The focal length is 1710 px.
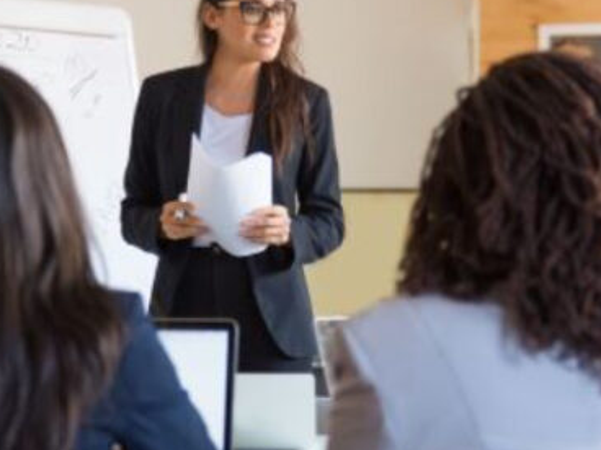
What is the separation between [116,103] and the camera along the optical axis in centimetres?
427

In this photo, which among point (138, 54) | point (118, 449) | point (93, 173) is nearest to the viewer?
point (118, 449)

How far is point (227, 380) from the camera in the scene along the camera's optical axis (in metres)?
2.23

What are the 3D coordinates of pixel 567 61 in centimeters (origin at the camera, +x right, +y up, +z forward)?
(27, 17, 174)

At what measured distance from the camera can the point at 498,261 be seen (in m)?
1.69

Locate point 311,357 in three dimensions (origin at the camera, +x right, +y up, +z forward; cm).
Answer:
(2, -24, 314)

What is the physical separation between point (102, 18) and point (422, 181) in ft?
8.75

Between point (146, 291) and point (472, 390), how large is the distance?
2.75m

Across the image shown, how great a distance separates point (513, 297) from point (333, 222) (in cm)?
158

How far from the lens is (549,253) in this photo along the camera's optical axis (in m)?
1.67

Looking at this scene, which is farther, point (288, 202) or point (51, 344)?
point (288, 202)

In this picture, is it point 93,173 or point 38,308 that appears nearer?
point 38,308

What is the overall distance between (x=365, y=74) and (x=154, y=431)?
5.60 metres

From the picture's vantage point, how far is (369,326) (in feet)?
5.42

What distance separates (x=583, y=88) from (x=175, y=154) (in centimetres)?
163

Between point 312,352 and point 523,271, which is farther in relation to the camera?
point 312,352

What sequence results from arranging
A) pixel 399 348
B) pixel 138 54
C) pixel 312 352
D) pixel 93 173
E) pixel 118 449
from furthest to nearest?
1. pixel 138 54
2. pixel 93 173
3. pixel 312 352
4. pixel 118 449
5. pixel 399 348

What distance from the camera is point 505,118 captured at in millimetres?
1702

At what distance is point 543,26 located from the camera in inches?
266

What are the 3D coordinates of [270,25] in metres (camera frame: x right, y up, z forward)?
(-0.06, 0.38, 3.24)

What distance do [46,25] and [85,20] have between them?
0.11 meters

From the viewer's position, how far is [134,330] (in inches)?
69.7

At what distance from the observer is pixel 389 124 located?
727 cm
